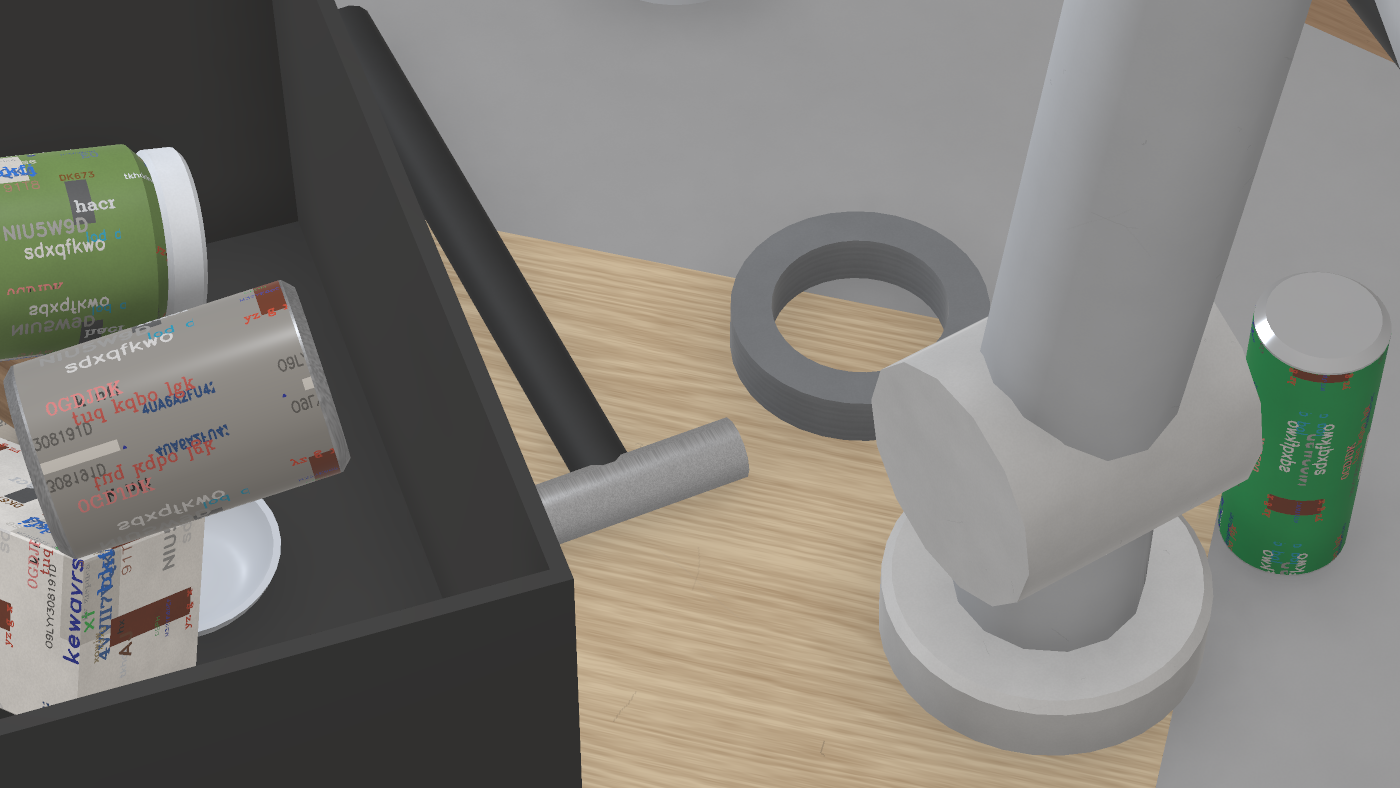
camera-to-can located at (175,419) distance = 1.3 m
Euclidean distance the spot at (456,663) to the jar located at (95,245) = 0.2 m
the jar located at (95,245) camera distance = 1.3 m
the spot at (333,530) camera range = 1.5 m
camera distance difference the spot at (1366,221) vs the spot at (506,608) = 0.4 m
